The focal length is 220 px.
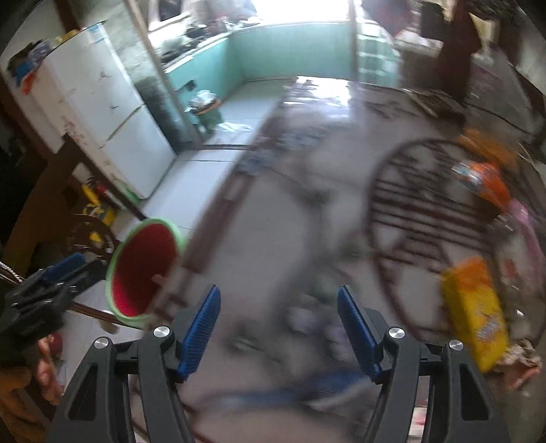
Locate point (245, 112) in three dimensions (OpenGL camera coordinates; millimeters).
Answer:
(-275, 1075, -1973)

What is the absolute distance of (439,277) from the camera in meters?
0.212

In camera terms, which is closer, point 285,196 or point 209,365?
point 209,365

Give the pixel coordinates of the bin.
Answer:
(145, 265)

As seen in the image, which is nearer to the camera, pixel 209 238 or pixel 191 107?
pixel 209 238

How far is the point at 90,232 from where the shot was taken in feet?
1.510

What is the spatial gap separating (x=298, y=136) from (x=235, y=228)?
0.218m

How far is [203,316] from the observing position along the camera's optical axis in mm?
90

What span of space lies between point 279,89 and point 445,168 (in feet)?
7.570

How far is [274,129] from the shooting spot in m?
0.425

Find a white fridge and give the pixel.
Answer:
[99,100]

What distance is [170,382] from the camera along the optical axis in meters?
0.051

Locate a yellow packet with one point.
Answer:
(472,312)

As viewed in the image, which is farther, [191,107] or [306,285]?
[191,107]

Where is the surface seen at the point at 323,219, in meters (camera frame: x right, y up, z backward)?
(0.068, 0.002, -0.291)

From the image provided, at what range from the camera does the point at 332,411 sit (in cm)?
16.3

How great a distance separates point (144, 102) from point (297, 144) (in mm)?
1770

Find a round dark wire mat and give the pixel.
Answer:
[421, 208]

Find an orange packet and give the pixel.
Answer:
(486,179)

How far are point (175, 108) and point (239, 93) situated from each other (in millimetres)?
1106

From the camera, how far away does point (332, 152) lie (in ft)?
1.174

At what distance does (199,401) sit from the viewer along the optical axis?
191 millimetres
